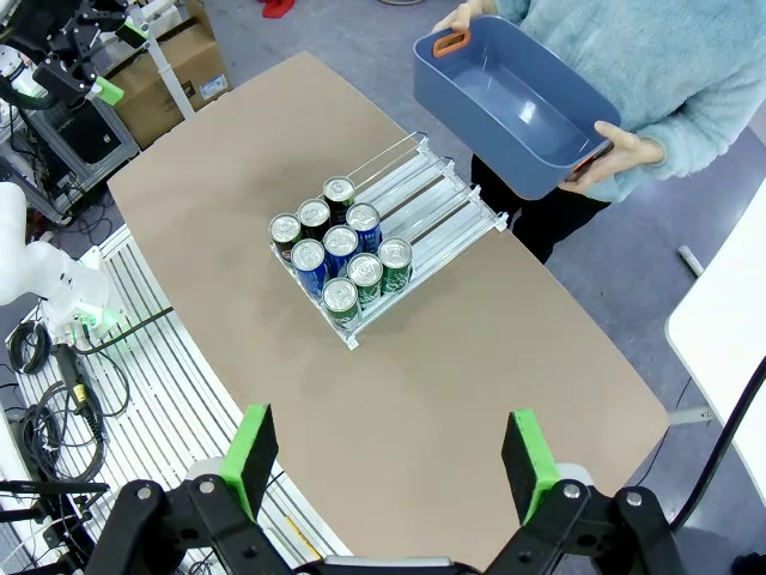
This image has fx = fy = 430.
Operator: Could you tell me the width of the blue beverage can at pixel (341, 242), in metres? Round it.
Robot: 0.04
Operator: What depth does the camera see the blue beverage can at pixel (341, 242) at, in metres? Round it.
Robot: 0.64
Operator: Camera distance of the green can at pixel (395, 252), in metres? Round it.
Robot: 0.64
